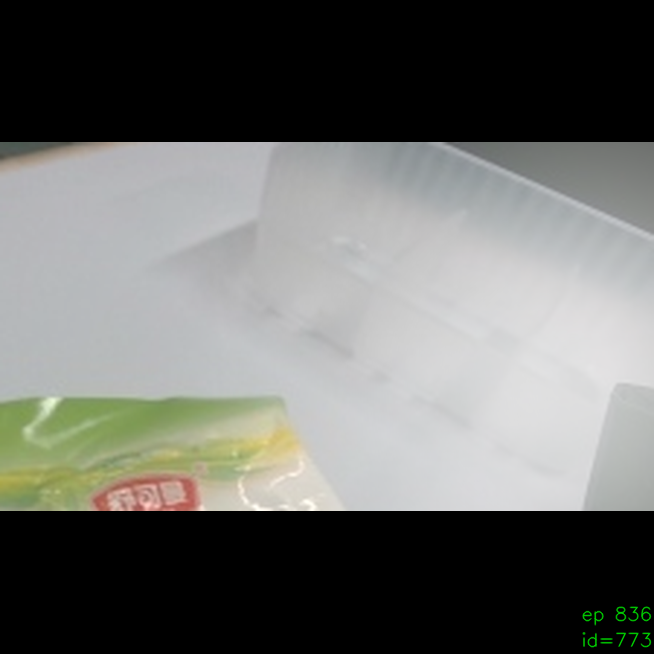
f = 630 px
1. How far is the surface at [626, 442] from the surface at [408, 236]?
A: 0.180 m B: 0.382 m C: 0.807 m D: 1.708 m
B: 0.382 m
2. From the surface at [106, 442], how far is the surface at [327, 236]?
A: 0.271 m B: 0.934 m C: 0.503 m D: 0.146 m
A: 0.271 m
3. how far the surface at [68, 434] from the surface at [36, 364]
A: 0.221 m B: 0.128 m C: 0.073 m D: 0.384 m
C: 0.073 m
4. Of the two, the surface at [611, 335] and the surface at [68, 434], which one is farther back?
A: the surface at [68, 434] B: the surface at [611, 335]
B: the surface at [611, 335]
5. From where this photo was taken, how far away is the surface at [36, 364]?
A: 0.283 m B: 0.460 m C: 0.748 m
A: 0.283 m
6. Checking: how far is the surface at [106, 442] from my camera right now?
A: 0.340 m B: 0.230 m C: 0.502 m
B: 0.230 m
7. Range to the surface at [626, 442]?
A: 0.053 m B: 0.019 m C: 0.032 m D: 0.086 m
D: 0.086 m
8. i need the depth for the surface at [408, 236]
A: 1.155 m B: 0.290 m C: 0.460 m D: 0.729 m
C: 0.460 m
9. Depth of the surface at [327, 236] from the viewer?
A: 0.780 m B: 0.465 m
B: 0.465 m
